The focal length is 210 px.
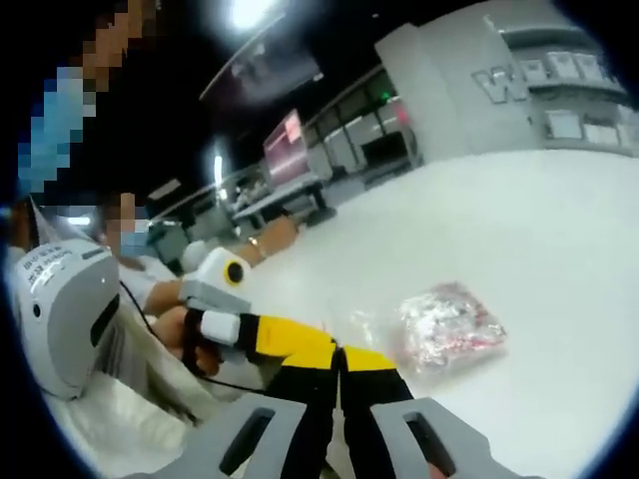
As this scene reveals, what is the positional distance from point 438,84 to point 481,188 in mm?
2706

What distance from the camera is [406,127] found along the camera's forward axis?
8.281 ft

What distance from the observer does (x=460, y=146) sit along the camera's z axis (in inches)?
85.33

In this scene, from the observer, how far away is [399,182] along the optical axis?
0.82 meters

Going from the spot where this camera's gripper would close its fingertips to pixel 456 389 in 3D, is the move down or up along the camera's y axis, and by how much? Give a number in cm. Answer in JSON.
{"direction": "down", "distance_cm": 3.0}

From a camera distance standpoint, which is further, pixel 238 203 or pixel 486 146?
pixel 238 203

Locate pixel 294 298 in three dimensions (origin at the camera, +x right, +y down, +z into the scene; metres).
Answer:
(-0.053, 0.070, 0.276)

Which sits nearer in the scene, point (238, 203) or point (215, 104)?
point (215, 104)

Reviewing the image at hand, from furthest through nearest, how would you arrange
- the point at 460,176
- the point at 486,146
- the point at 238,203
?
the point at 238,203, the point at 486,146, the point at 460,176

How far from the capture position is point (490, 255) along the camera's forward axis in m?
0.18

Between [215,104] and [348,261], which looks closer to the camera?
[348,261]

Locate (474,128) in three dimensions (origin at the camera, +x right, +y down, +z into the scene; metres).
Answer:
(1.809, -1.525, 1.925)

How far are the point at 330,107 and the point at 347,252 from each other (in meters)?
4.33

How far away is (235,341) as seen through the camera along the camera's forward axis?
13.4cm

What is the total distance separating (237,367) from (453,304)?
0.688 ft

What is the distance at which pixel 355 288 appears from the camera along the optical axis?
0.801 ft

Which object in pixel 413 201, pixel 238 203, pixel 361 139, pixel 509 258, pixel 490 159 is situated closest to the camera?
pixel 509 258

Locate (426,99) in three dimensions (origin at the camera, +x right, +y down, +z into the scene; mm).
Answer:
(1258, -1993, 2115)

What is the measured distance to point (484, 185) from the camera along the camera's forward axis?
39.0 cm

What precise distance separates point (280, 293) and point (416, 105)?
10.104 ft

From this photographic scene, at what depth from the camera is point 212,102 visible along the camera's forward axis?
673 millimetres

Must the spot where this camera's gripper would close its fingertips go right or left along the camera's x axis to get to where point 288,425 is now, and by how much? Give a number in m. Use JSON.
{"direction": "left", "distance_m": 0.024}

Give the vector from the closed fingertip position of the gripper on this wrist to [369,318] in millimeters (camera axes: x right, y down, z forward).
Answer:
(23, 11, 59)

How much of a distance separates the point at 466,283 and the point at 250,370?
22.4 centimetres

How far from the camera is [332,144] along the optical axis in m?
4.09

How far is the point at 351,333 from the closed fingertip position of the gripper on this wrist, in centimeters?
5.5

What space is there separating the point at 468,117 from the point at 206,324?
307.8 centimetres
